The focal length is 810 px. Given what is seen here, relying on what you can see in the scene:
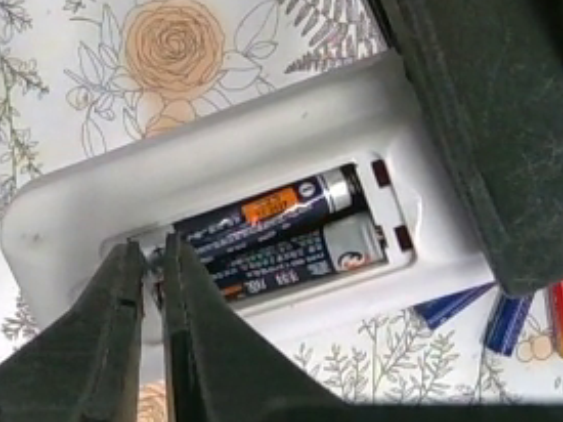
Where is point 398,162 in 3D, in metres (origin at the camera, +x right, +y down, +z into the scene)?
(0.020, -0.009, 0.147)

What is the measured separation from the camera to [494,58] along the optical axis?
13.0 centimetres

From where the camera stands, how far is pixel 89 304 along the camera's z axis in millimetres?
110

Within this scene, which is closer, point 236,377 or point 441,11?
point 236,377

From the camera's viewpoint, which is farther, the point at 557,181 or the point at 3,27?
the point at 3,27

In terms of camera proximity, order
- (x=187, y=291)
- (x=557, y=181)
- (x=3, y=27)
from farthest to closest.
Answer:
(x=3, y=27)
(x=557, y=181)
(x=187, y=291)

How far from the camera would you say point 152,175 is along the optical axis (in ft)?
0.493

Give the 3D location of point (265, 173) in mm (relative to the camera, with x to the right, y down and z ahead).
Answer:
(-3, -7, 148)

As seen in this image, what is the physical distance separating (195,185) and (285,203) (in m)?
0.017

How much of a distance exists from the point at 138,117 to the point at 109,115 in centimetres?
1.1

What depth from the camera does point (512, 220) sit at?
0.468ft

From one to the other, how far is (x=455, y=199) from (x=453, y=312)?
0.620 ft

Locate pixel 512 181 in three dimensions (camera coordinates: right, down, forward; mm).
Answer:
(38, -5, 139)

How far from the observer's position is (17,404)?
76mm

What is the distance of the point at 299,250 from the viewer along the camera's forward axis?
0.505 ft

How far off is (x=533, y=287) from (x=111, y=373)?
8.5 cm

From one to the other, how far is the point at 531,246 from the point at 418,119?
2.9 centimetres

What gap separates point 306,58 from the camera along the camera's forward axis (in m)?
0.318

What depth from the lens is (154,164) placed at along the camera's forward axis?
150 mm

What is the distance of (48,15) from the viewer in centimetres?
29.5

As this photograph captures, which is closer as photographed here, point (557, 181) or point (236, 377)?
point (236, 377)

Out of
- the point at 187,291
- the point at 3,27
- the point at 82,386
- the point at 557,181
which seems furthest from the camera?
the point at 3,27

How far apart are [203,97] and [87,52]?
0.048 meters
